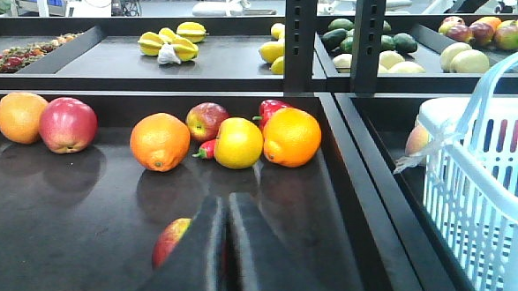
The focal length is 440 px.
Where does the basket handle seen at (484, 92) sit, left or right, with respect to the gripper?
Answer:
Right
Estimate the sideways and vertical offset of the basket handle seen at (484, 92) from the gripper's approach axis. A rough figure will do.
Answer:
Right 10 in / down 2 in
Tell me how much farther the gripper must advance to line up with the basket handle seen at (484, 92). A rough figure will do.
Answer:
11 in
